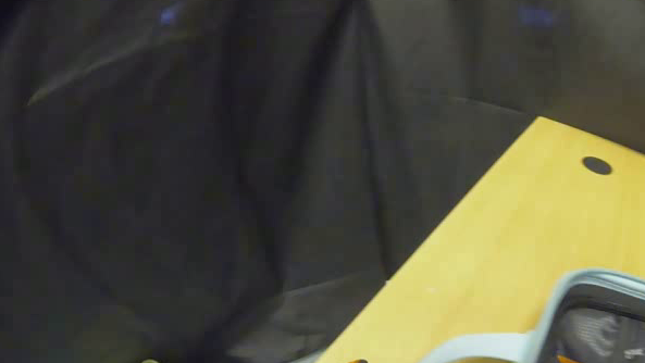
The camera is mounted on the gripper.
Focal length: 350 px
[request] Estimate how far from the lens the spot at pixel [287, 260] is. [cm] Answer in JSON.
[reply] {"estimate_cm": 71.0}
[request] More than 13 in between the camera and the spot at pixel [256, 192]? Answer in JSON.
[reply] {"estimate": true}
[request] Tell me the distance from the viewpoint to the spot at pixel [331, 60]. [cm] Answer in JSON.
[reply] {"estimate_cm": 59.8}
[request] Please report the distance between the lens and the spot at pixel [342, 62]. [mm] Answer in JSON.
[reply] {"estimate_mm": 613}
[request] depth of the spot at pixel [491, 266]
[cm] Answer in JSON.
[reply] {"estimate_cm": 28.5}
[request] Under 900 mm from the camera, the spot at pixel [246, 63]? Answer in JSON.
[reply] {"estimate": true}
